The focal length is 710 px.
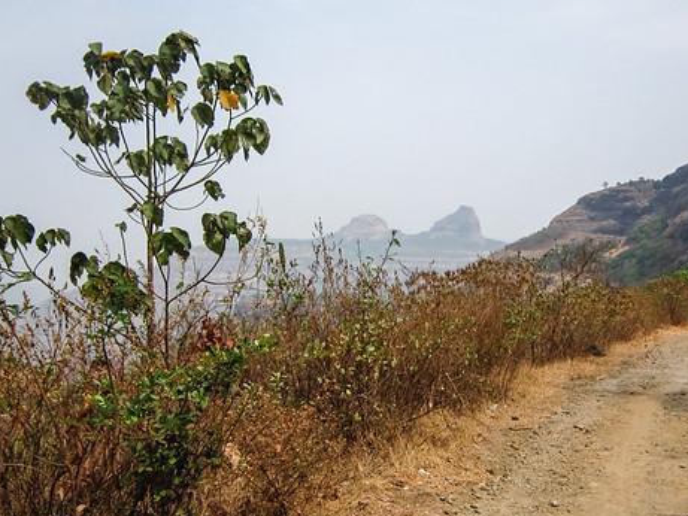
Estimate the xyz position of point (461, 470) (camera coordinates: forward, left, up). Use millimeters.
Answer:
(6513, -1114, -2005)

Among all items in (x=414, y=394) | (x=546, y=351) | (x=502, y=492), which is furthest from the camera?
(x=546, y=351)

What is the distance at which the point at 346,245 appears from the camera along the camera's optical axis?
848 centimetres

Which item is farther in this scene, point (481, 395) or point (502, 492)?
point (481, 395)

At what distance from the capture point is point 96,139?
4333mm

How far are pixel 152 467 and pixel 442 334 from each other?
4.33m

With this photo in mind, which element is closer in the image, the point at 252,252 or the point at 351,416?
the point at 252,252

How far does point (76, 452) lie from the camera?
3938mm

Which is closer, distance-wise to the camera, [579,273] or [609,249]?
[579,273]

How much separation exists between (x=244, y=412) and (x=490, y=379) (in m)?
5.19

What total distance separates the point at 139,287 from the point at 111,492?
1.17 m

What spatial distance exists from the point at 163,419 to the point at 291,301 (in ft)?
8.60

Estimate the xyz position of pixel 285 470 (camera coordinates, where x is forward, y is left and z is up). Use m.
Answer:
(4.77, 0.38, -1.43)

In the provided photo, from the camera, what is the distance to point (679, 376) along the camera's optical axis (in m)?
11.4

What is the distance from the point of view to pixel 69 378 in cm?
399

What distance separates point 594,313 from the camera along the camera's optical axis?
1390cm

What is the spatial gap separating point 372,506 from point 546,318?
7.51m

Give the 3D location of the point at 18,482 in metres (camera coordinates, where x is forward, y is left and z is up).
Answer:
(3.81, 1.66, -1.16)

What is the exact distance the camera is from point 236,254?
16.3ft

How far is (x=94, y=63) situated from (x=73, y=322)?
150cm

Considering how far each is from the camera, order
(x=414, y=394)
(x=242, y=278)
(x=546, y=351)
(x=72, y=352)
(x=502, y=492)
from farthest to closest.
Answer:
(x=546, y=351), (x=414, y=394), (x=502, y=492), (x=242, y=278), (x=72, y=352)

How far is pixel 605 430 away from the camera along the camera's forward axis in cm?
796

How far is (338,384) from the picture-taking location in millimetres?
6487
